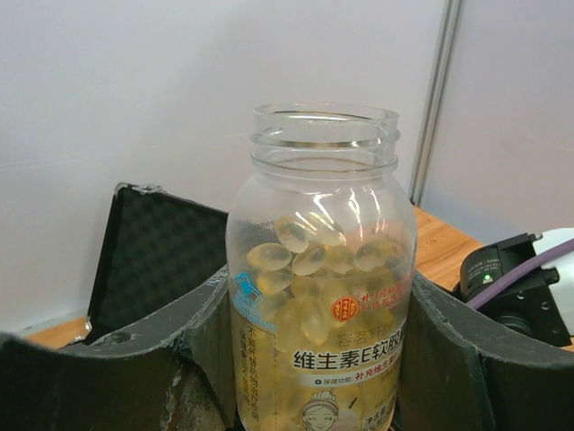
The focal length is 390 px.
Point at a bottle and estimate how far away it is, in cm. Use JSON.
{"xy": [321, 237], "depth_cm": 8.2}
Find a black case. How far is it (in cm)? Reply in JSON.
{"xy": [162, 249], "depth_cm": 50.0}
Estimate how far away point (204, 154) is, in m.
0.64
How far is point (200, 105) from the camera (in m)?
0.60
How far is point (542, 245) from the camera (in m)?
0.28
